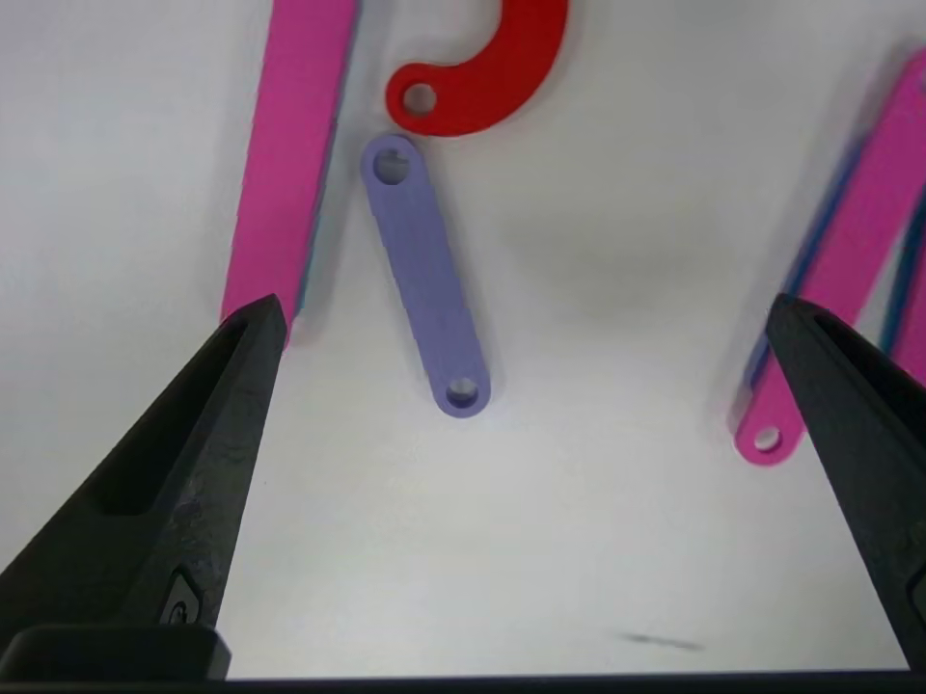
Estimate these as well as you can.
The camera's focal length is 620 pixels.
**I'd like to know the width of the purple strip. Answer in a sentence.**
To fit around the purple strip, the fingers should spread 1.9 centimetres.

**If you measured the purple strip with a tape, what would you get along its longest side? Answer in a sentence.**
From one end to the other, the purple strip is roughly 8.8 centimetres.

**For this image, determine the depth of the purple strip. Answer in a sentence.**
The estimated depth of the purple strip from the camera is 18.5 centimetres.

